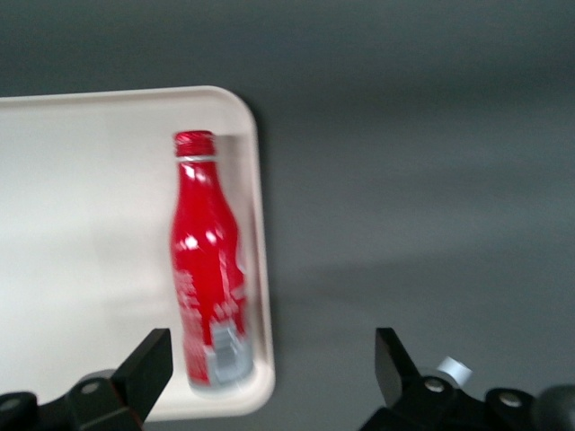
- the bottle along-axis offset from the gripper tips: 10 cm
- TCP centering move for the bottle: left 5 cm; up 2 cm
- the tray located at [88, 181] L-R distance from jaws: left 15 cm
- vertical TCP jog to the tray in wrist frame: up 6 cm
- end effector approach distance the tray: 13 cm
